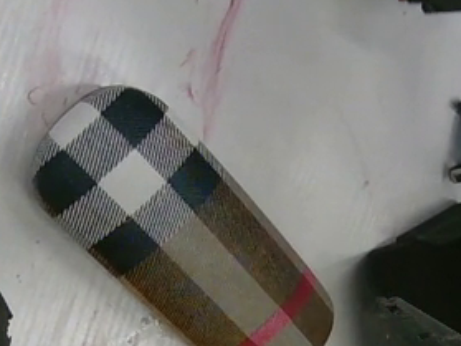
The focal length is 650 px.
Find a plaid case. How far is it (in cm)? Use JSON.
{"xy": [137, 191], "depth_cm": 23.3}
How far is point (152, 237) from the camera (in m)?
0.239
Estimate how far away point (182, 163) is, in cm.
23.9
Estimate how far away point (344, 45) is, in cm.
31.3
